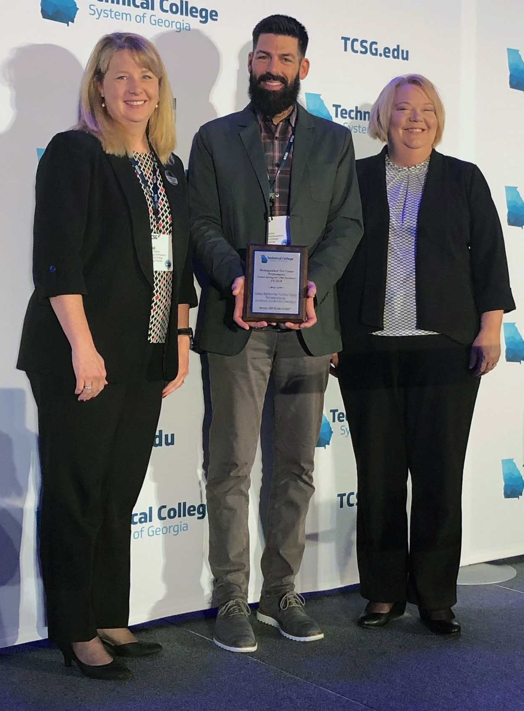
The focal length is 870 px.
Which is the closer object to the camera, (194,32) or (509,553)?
(194,32)

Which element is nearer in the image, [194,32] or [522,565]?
[194,32]

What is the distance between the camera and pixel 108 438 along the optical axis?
2.38m

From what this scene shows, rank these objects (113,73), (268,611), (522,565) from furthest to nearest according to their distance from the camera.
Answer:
1. (522,565)
2. (268,611)
3. (113,73)

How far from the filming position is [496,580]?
3506 millimetres

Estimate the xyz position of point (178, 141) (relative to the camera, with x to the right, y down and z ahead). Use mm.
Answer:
(-285, -729, 2945)

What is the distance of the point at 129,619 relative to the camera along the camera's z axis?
2883 millimetres

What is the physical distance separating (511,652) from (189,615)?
1.10 metres

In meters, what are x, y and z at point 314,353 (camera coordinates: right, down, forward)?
(0.17, -0.01, 2.75)

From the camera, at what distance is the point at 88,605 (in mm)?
2400

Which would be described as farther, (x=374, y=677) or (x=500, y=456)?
(x=500, y=456)

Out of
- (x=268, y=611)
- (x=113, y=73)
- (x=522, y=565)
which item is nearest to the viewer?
(x=113, y=73)

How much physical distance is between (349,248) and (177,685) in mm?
1407

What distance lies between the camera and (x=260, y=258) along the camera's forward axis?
258 centimetres

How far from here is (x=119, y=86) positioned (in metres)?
2.38

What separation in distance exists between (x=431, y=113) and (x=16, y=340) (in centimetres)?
154

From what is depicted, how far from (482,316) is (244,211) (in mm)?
871

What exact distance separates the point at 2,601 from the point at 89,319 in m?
1.00

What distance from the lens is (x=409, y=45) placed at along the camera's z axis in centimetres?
342

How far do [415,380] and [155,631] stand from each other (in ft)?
4.00

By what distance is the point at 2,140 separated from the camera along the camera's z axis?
2.61m

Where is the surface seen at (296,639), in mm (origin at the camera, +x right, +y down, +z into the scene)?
(109, 909, 2768)

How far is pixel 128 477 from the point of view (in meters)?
2.52
